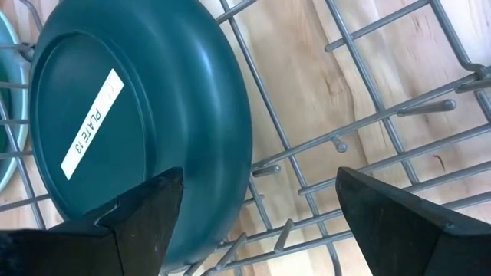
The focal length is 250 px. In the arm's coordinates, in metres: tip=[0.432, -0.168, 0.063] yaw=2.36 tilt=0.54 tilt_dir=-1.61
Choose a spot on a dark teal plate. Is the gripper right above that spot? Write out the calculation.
Dark teal plate: at (173, 123)
Where the gripper would land: (295, 166)
Error right in the picture ≈ -0.034 m
Error up in the picture ≈ 0.023 m
Picture right, in the arm's axes = (cos(yaw), sin(yaw)) = (cos(2.36), sin(2.36)) = (-0.710, 0.704)
Picture up, in the arm's axes = (-sin(yaw), cos(yaw)) = (-0.704, -0.710)
Move = error right · picture right + error up · picture up = -0.034 · (-0.710, 0.704) + 0.023 · (-0.704, -0.710) = (0.008, -0.040) m
New position = tip + move = (0.432, -0.168) + (0.008, -0.040) = (0.440, -0.208) m
Distance to move = √(0.008² + (-0.040)²) = 0.041 m
Lined up (within 0.02 m)? 0.041 ≥ 0.02, so no
